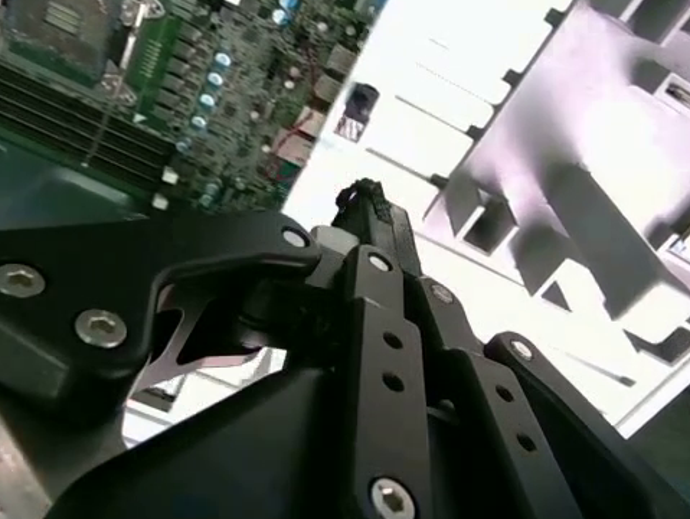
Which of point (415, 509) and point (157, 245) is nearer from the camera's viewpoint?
point (415, 509)

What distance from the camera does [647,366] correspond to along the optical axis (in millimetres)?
466

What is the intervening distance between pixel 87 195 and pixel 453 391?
0.33 metres

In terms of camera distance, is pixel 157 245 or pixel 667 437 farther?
pixel 667 437

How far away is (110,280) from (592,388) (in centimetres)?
47.8

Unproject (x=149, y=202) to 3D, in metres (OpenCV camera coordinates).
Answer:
(-0.130, -0.038, 0.377)

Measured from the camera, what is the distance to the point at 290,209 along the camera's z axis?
0.693 feet

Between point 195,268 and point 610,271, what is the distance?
0.25 meters

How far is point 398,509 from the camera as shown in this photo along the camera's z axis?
64 mm

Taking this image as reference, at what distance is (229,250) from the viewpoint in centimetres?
10.1

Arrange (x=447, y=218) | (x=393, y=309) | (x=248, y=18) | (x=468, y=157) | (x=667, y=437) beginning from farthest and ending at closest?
(x=667, y=437), (x=447, y=218), (x=468, y=157), (x=248, y=18), (x=393, y=309)

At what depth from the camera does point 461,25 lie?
0.34 m

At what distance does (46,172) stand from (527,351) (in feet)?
1.10

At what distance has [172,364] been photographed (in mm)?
99

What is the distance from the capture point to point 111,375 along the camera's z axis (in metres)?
0.07

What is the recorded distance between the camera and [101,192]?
0.37 meters

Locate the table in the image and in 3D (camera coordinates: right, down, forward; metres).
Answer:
(450, 48), at (0.063, -0.127, 0.342)

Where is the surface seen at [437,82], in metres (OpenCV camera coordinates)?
(0.057, -0.109, 0.353)
